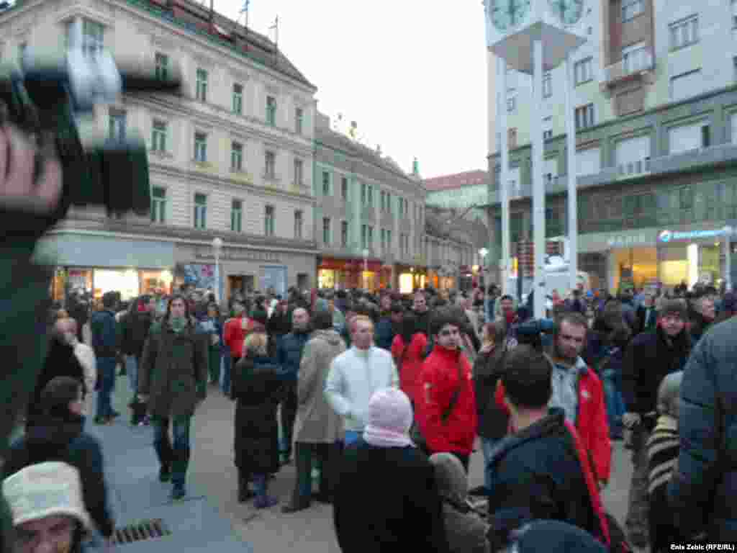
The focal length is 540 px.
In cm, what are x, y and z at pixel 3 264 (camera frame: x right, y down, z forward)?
(-54, -2, 81)

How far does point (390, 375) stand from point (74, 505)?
3.44 metres

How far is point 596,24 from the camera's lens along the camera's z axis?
118 feet

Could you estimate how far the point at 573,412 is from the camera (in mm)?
3947

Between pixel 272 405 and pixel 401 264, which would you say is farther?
pixel 401 264

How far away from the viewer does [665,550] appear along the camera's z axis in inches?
112

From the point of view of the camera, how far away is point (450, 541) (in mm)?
2949

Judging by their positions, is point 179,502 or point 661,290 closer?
point 179,502

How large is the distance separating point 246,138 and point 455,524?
103 feet

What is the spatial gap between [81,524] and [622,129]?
37.8 metres

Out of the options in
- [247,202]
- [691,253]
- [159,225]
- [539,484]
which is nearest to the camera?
[539,484]

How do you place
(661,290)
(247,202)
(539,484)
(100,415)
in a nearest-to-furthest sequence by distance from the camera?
(539,484) < (100,415) < (661,290) < (247,202)

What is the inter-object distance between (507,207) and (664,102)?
62.1 ft

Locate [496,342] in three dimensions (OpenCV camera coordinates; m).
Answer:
(1.27, 0.65, 5.39)

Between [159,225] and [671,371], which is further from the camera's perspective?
[159,225]

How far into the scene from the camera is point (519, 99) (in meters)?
41.0

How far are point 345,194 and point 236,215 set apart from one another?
429 inches

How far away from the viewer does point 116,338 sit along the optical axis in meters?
9.73

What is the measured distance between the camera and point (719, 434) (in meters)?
2.18

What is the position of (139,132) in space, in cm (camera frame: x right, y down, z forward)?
(-42, -27, 101)

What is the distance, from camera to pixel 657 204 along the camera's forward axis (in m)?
32.7

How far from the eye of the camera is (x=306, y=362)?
5914mm

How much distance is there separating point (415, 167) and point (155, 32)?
124 ft
